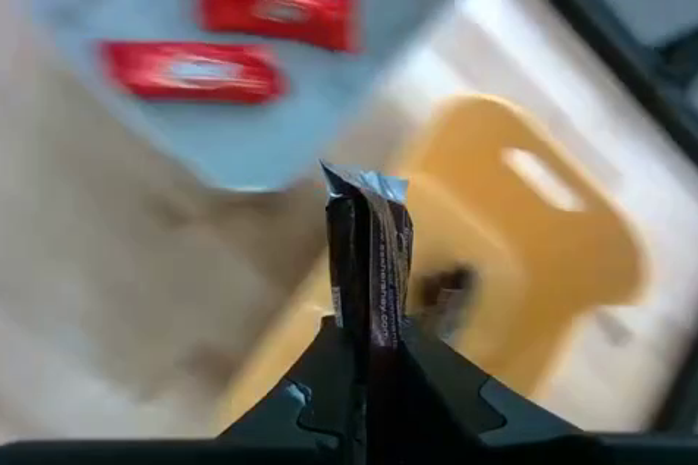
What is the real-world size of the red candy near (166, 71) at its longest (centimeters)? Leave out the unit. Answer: 8.4
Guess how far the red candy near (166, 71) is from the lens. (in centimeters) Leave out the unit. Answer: 23.3
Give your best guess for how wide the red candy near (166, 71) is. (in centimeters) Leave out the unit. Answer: 3.0
